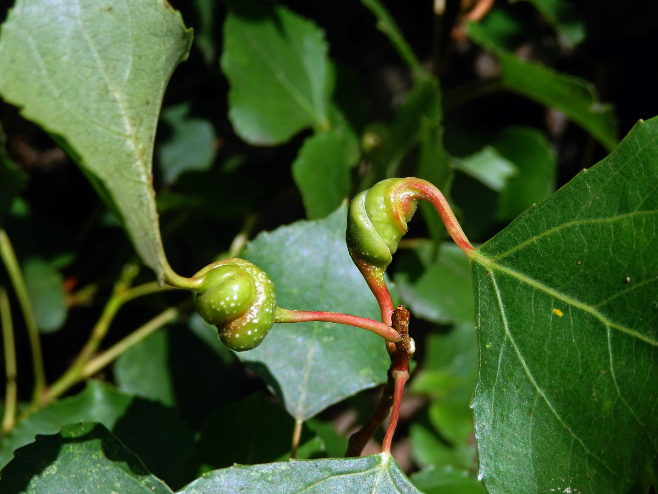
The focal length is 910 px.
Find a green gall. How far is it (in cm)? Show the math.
Position in the image: (379, 222)
Opposite edges: (358, 264), (397, 178)
Size in the image = √((397 - 358)² + (264 - 178)²) = 94 px
Physical size ≈ 1.3 cm
Depth = focal length × physical size / size in the image = 910 × 1.3 / 94 = 12.6 cm
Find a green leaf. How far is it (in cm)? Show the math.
Position in the image: (315, 343)
Opposite edges: (305, 223), (325, 406)
Size in the image = √((325 - 305)² + (406 - 223)²) = 184 px
Physical size ≈ 3.3 cm
Depth = focal length × physical size / size in the image = 910 × 3.3 / 184 = 16.3 cm
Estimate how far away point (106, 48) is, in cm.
12.6
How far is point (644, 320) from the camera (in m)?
0.12
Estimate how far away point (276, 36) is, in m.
0.21
